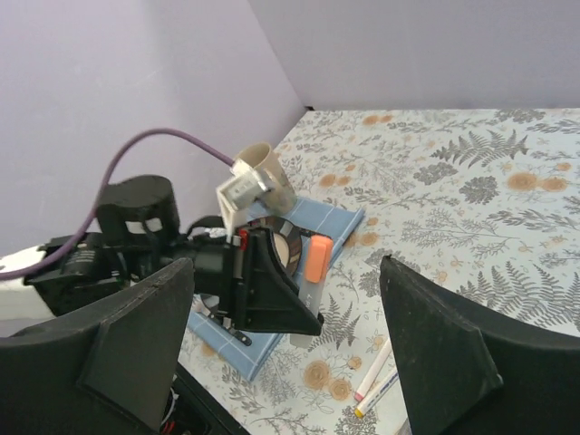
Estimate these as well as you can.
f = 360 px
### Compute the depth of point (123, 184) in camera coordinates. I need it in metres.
I'd estimate 0.332 metres.

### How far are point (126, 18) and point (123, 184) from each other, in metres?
0.538 metres or so.

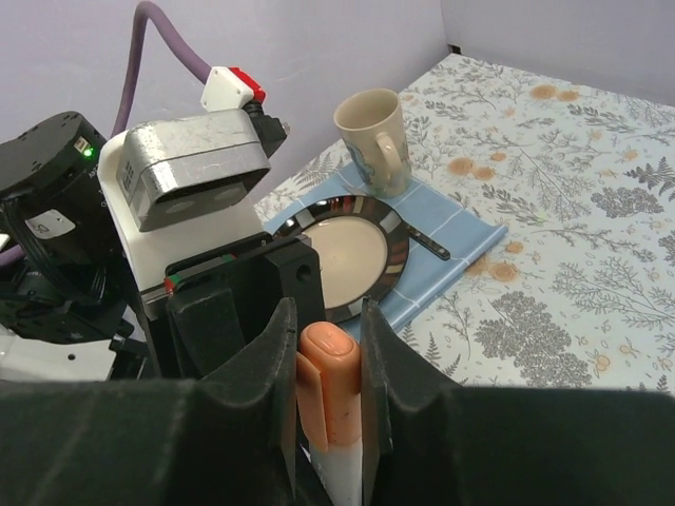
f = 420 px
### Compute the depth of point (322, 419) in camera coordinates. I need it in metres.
I'd estimate 0.131 metres.

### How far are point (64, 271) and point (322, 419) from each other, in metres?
0.178 metres or so.

